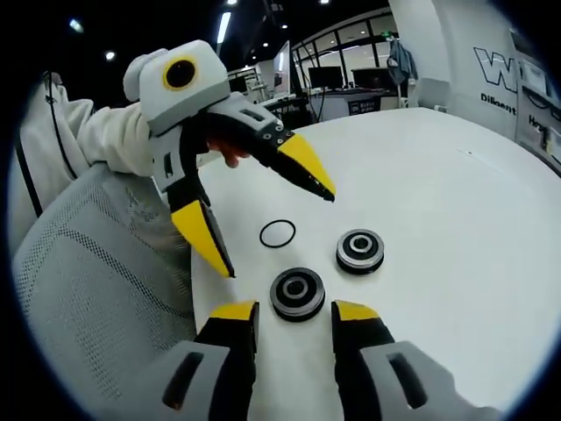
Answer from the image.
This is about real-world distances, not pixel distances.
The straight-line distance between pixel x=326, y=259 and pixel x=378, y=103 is 233.5 cm.
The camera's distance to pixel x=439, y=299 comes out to 10.2 cm.
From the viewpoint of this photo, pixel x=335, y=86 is 217.2 cm away.
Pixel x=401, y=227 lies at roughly 17.3 cm from the camera.
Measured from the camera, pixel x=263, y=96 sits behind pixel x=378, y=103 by 185.5 cm.
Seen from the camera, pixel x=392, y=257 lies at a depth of 15.0 cm.
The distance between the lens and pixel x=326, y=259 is 16.8 cm.
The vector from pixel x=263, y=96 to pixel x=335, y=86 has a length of 208.6 cm.
